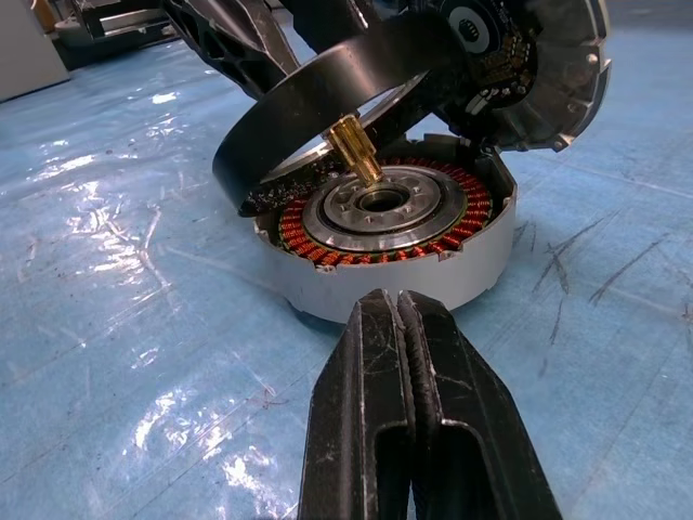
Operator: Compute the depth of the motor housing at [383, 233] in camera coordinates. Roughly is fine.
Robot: about 13 centimeters
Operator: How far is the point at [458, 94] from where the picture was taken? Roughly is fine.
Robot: about 14 centimeters
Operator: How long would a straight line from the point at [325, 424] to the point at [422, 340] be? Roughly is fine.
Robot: about 2 centimeters
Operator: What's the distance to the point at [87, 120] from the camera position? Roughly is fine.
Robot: about 44 centimeters
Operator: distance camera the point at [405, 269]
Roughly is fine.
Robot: about 12 centimeters
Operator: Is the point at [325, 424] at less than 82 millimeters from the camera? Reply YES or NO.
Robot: YES
